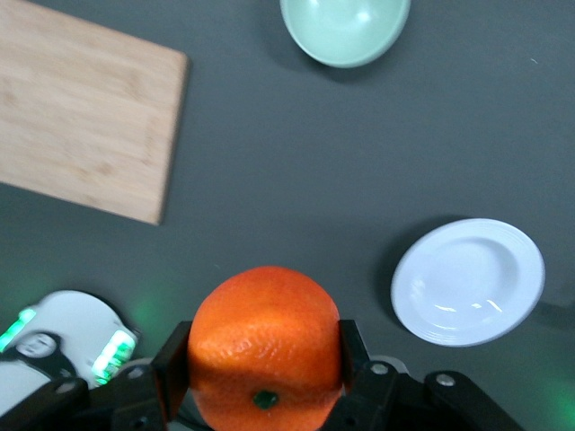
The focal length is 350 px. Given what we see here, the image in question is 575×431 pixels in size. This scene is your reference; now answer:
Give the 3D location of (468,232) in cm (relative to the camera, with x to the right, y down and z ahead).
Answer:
(25.1, 1.8, 48.7)

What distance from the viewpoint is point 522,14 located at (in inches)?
16.40

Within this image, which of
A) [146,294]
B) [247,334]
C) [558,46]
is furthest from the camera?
[146,294]

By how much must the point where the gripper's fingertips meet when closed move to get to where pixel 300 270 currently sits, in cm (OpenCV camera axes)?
(2.7, 1.8, 38.3)

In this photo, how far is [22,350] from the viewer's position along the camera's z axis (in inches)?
18.16

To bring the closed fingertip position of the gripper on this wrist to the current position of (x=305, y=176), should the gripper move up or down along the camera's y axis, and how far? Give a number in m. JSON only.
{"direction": "up", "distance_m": 0.123}

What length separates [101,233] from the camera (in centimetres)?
52.9

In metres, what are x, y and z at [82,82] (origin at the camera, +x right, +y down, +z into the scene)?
(-0.266, -0.176, 0.441)

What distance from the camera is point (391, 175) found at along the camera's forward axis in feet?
1.610

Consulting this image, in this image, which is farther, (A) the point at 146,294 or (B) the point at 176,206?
(A) the point at 146,294

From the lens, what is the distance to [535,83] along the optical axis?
0.443 metres

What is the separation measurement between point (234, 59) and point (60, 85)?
0.227m

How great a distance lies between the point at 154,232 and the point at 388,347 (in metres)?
0.432

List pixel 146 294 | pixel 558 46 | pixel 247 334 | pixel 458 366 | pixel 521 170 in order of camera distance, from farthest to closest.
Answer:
pixel 458 366
pixel 146 294
pixel 521 170
pixel 558 46
pixel 247 334

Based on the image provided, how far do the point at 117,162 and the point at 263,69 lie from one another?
0.237m

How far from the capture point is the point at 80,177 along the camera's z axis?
1.603ft

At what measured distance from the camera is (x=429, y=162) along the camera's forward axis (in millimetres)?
483

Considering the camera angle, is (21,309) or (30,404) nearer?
(30,404)

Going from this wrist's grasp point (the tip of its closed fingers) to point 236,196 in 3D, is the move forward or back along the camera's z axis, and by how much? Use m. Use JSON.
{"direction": "forward", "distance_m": 0.341}

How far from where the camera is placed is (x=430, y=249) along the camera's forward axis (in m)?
0.497

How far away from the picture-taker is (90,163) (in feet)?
1.578

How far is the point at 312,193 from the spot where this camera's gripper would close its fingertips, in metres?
0.355

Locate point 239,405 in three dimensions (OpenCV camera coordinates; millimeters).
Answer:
(-19, 71, 131)

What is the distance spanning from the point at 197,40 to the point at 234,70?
56 mm

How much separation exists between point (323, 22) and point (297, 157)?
0.168 m

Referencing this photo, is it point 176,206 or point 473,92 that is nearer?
point 473,92

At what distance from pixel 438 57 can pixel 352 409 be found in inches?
18.21
